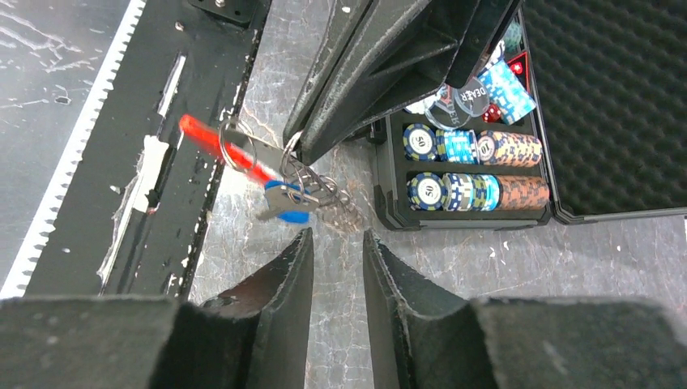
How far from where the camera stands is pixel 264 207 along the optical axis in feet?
1.169

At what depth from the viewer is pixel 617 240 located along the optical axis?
503 mm

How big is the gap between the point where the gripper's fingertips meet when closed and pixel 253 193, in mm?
225

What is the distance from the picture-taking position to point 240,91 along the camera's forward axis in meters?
0.375

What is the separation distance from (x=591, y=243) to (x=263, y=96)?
0.481 meters

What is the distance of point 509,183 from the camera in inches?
14.66

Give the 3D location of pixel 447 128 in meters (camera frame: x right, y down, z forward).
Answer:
(0.113, -0.072, 0.375)

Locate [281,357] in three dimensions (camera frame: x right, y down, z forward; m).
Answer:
(-0.011, 0.031, 0.066)

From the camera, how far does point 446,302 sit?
0.245 feet

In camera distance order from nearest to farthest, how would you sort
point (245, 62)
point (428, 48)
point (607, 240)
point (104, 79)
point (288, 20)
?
point (428, 48)
point (104, 79)
point (245, 62)
point (288, 20)
point (607, 240)

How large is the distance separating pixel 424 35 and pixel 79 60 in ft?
1.133

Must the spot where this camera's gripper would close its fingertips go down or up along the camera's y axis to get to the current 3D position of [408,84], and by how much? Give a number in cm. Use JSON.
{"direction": "up", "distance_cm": 6.6}

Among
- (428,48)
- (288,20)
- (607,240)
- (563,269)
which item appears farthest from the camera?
(607,240)

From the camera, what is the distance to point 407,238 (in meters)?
0.398

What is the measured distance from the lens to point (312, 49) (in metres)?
0.415

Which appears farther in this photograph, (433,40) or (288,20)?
(288,20)

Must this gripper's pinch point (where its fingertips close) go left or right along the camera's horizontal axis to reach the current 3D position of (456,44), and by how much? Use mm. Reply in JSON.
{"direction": "right", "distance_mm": 48}

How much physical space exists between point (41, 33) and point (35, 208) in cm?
16.6

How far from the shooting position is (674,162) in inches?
15.41

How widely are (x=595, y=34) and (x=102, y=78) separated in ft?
1.877

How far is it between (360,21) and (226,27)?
0.327 m

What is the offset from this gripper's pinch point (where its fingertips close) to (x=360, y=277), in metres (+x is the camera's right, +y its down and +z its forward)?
(0.022, 0.070, 0.222)

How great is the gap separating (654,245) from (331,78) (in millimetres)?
637

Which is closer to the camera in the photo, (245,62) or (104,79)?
(104,79)

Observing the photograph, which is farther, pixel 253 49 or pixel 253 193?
pixel 253 49

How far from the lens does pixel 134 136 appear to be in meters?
0.330

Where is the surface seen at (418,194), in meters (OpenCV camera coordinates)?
(0.078, -0.001, 0.356)
